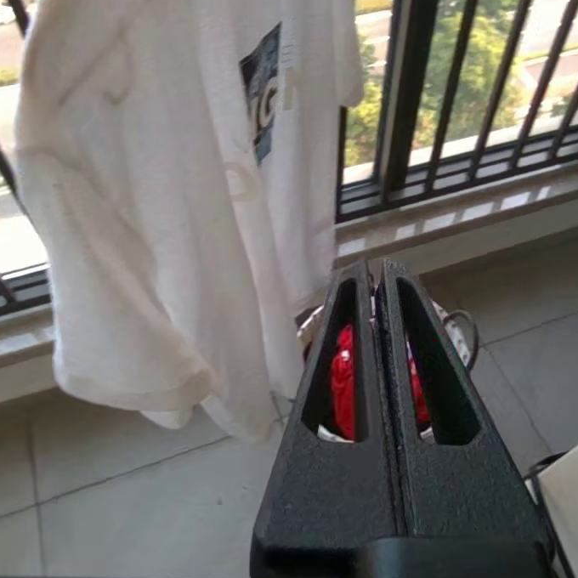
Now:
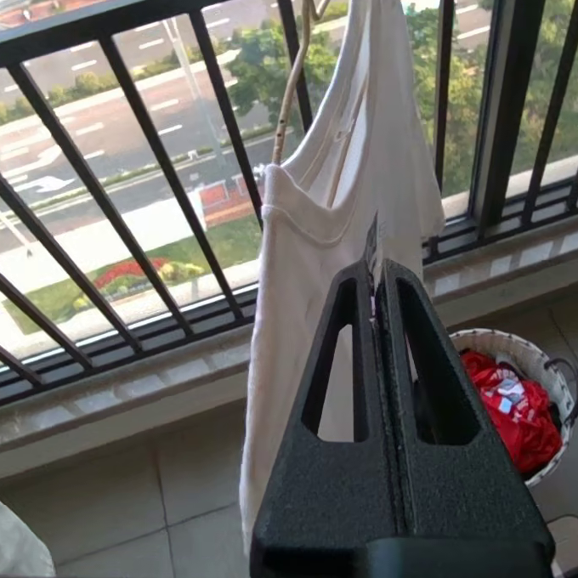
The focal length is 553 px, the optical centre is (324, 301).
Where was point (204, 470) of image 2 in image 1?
[81, 442]
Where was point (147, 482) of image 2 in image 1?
[17, 456]
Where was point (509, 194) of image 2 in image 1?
[412, 163]
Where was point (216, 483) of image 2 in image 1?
[93, 456]
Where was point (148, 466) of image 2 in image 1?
[19, 438]
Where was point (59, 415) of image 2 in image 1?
out of view
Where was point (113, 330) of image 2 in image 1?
out of view
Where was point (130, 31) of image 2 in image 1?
out of view
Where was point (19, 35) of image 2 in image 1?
out of view
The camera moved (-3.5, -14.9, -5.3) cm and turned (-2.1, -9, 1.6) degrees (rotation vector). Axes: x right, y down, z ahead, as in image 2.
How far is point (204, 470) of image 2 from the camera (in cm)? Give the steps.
Same point in image 1: (81, 442)
Lens distortion: small
Without the rotation = (81, 442) rotated by (2.1, 9, -1.6) degrees = (184, 419)
Shift in y = 419 − 470 = -51 px
Pixels from centre = 419 − 301 = 118 px
Depth = (focal length × move down − pixels from centre × move ahead) / shift = (553 × (-14.9) − 118 × (-5.3)) / (-51) = (-8239.7 − (-625.4)) / (-51) = -7614.3 / (-51) = 149.3 cm
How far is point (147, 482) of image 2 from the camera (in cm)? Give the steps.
Same point in image 1: (17, 456)
Lens distortion: small
Without the rotation = (17, 456) rotated by (2.1, 9, -1.6) degrees = (128, 431)
Shift in y = 431 − 482 = -51 px
Pixels from centre = 431 − 301 = 130 px
Depth = (focal length × move down − pixels from centre × move ahead) / shift = (553 × (-14.9) − 130 × (-5.3)) / (-51) = (-8239.7 − (-689)) / (-51) = -7550.7 / (-51) = 148.1 cm
